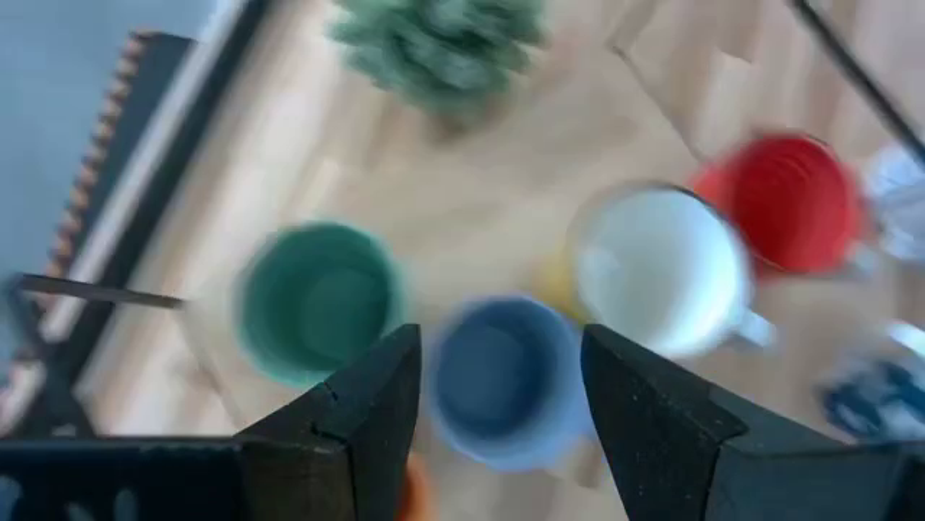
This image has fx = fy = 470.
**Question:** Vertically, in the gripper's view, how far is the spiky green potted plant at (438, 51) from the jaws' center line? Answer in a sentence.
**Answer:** Relative to where the jaws point in the wrist view, the spiky green potted plant at (438, 51) is 8.2 centimeters up.

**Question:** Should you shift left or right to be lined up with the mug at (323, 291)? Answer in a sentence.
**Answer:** Horizontally, the mug at (323, 291) is offset from the gripper to the left.

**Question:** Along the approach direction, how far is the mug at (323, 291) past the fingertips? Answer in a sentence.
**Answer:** Counting only the direction the gripper points, the mug at (323, 291) is ahead of the jaw tips by 20.5 centimeters.

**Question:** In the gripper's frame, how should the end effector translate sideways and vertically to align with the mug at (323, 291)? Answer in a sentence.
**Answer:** The alignment correction needed for the mug at (323, 291) in the tool frame is 11.1 centimeters left and 7.4 centimeters down.

